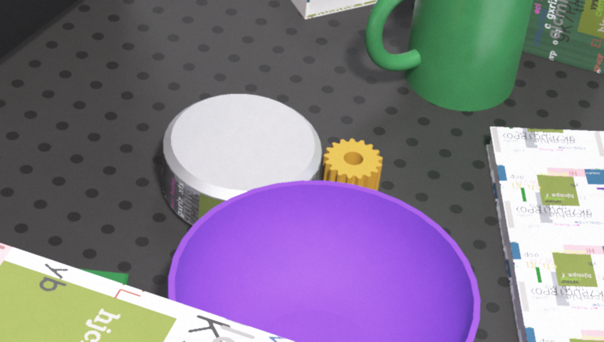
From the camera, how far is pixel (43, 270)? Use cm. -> Pixel (43, 270) sits about 54.5 cm away.
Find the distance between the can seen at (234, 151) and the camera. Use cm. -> The can seen at (234, 151) sits about 84.6 cm away.
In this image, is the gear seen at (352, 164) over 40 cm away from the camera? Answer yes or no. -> Yes.
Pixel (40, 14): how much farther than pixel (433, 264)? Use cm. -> 13.3 cm.
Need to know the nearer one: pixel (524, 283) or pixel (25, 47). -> Pixel (524, 283) sits closer.
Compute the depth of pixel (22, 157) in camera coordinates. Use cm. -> I'd say 88.0 cm.
